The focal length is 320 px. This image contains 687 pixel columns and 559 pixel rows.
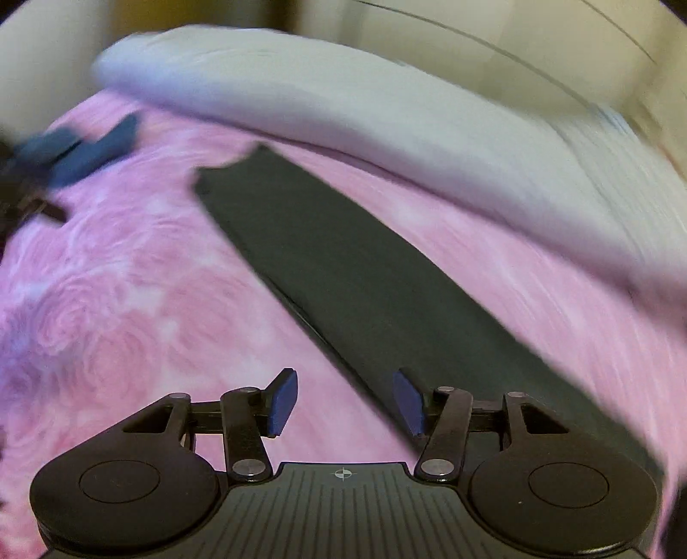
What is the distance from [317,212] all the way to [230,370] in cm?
25.4

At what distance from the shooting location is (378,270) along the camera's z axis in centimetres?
40.8

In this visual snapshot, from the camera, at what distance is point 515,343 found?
0.386 m

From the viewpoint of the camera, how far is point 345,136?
51.8cm

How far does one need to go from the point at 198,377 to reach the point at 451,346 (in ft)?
0.930

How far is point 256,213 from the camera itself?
0.426 metres

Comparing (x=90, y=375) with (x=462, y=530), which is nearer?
(x=462, y=530)

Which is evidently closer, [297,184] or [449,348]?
[449,348]

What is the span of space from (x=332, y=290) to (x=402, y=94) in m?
0.476

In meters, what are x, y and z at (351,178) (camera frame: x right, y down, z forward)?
(0.030, -0.193, 0.524)

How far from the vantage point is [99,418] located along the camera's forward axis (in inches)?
9.08

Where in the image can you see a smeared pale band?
[343,120]

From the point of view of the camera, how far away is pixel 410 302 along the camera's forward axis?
0.389m

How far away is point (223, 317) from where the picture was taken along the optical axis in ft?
1.077

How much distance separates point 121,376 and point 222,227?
229 mm

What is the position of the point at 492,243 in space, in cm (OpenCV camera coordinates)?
(27.9, -8.6, 51.2)

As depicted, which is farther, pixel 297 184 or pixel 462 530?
pixel 297 184

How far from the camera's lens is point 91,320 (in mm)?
285
